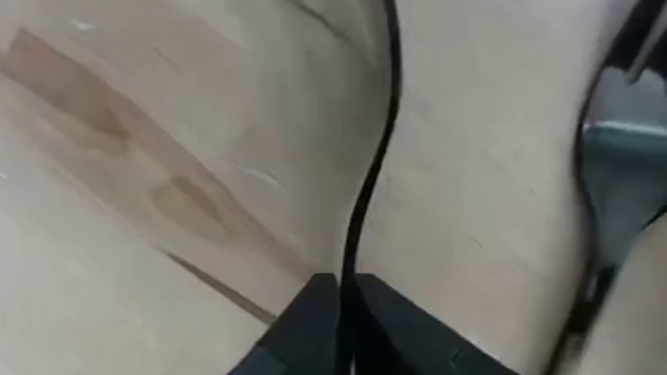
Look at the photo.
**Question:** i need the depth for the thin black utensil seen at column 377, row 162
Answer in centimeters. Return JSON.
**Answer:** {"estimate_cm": 10.6}

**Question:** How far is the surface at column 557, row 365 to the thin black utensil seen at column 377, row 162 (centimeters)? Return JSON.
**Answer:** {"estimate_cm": 5.2}

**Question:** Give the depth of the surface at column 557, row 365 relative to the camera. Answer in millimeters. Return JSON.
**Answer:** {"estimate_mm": 107}

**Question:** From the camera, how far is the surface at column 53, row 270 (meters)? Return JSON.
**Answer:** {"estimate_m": 0.115}

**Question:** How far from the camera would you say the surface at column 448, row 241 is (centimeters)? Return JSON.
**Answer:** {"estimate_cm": 10.6}

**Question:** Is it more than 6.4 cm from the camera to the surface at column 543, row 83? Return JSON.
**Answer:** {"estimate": true}

